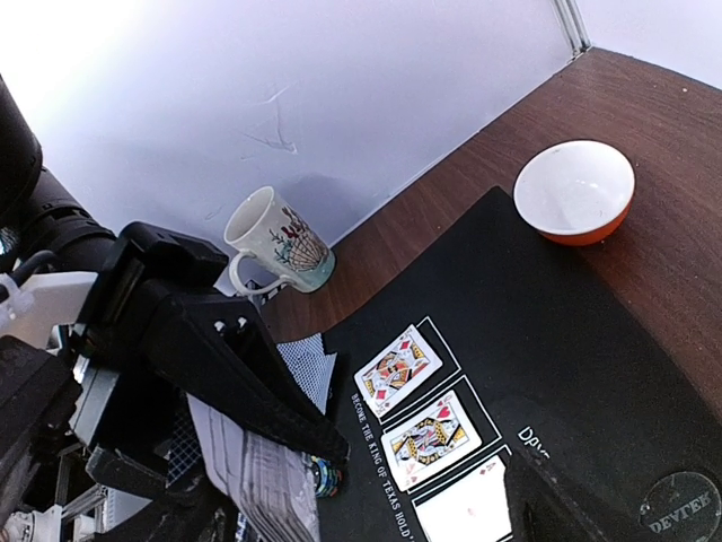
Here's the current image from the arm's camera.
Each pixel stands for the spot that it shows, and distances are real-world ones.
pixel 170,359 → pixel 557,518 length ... 11.0cm
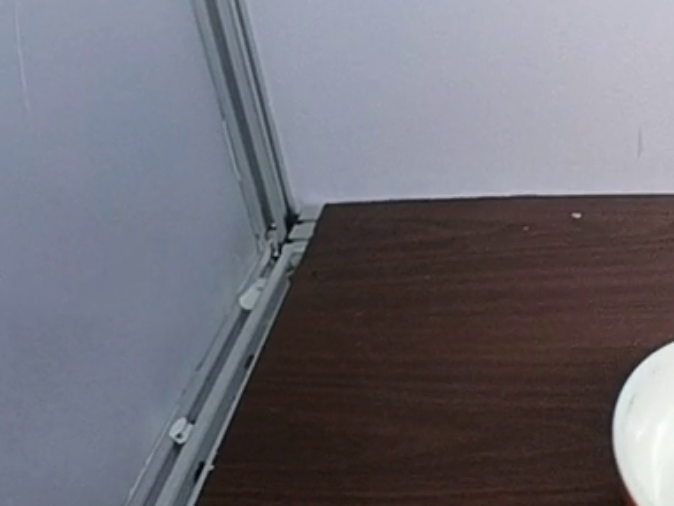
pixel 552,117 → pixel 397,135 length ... 12.4cm
